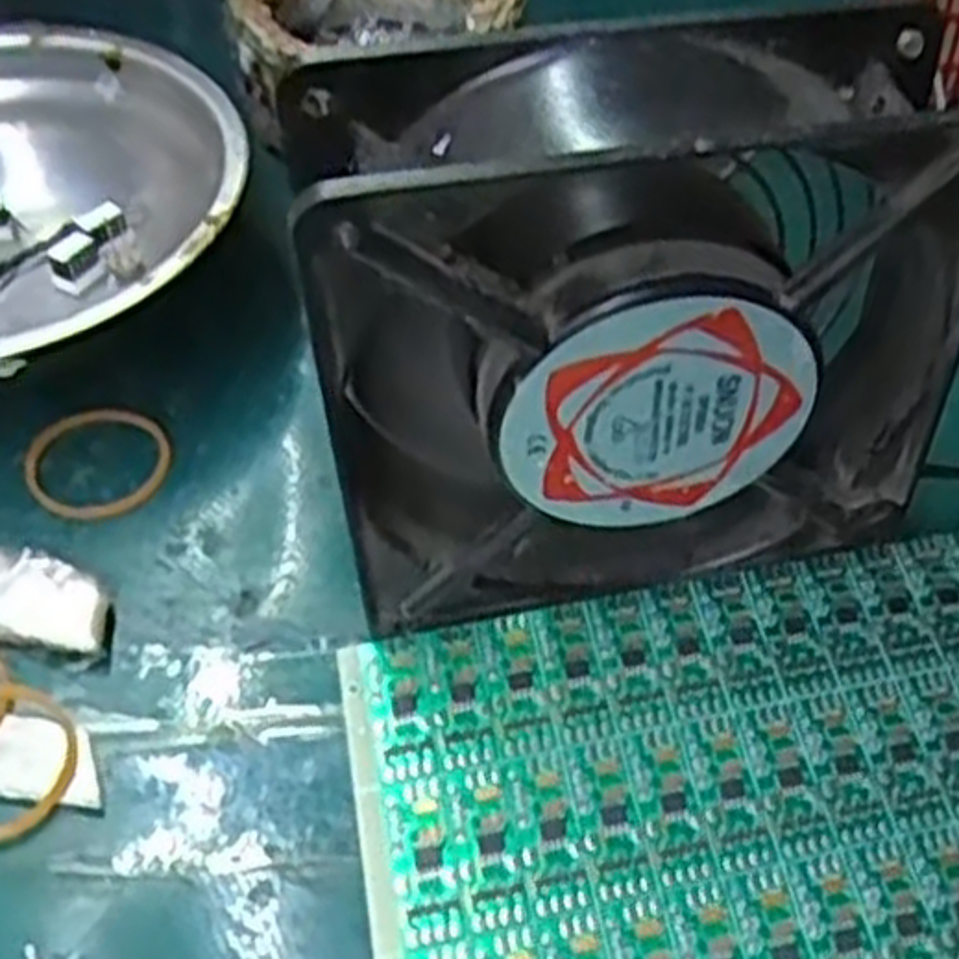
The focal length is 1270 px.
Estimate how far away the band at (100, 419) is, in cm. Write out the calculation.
Endpoints: (22, 461), (172, 461)
Real span ≈ 3.5 cm
Span in pixels = 172 − 22 = 150 px
Distance from the camera = focal length × real span / span in pixels = 1270 × 3.5 / 150 = 29.6 cm
